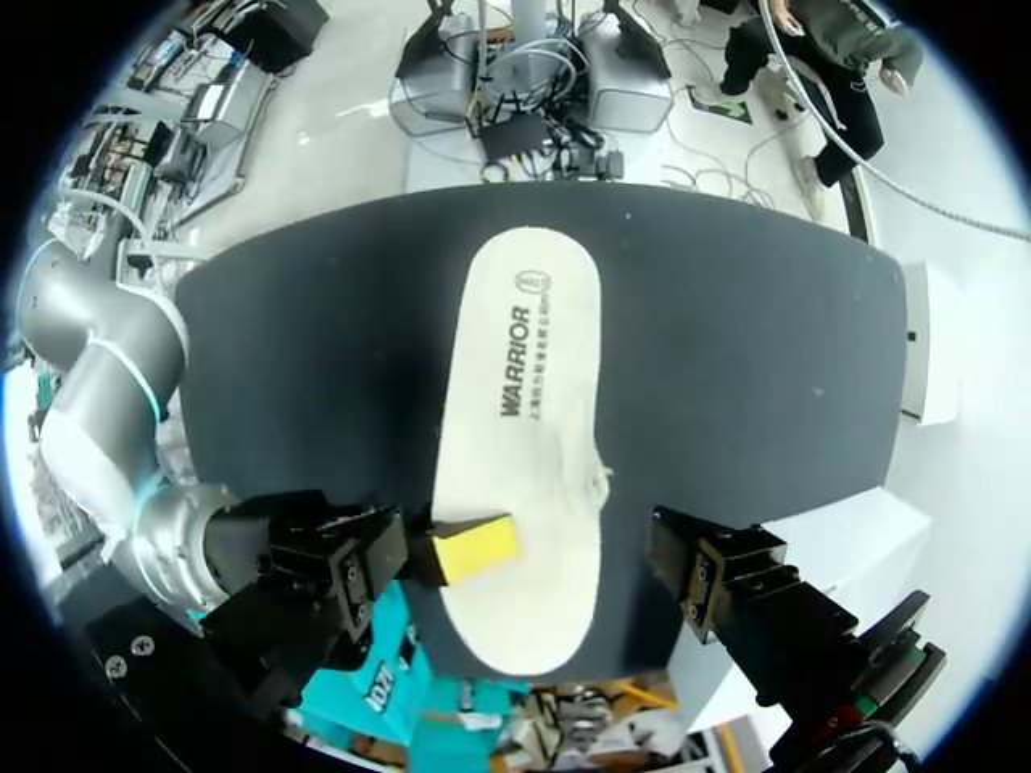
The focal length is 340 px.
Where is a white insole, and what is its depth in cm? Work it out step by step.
Pixel: (517, 435)
Edge pixels: (440, 443), (598, 458)
Apparent size = √((598 − 440)² + (458 − 443)²) = 159 px
True size ≈ 7.3 cm
Distance = focal length × true size ÷ apparent size = 340 × 7.3 ÷ 159 = 15.6 cm
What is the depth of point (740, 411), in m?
0.307
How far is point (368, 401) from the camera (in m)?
0.324
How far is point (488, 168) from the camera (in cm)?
85.6
